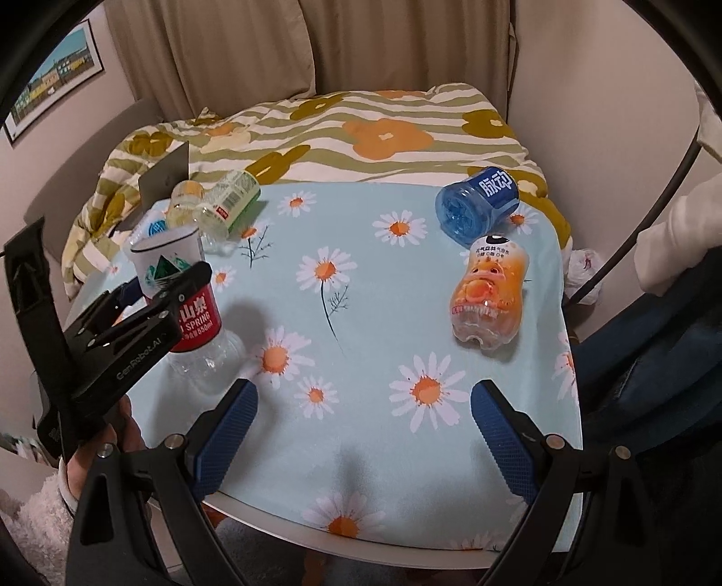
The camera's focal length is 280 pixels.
Seen from the camera, the spot at pixel column 571, row 198 lies further off than the spot at pixel column 345, row 533 by about 47.2 centimetres.
The estimated depth of the spot at pixel column 289, row 224 from the camera is 32.8 centimetres.
The depth at the spot at pixel column 500, row 182 is 24.7 centimetres.
The distance from the camera to the spot at pixel column 468, row 475 comes out to 17.1 centimetres.
